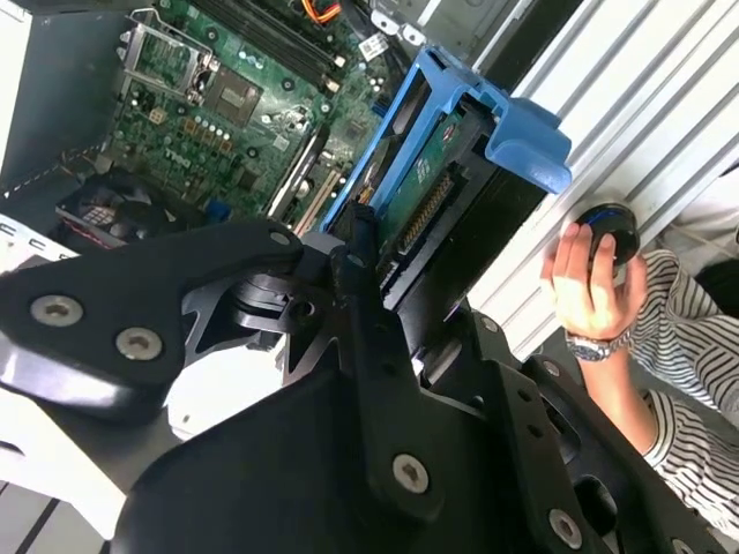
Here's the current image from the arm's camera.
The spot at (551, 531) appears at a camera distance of 65mm.
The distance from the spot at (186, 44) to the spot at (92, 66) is 76mm.
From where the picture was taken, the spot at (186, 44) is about 388mm away.
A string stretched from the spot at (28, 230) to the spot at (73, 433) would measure 340mm.
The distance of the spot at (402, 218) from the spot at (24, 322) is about 88mm.
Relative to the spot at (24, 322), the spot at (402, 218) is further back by 64mm.
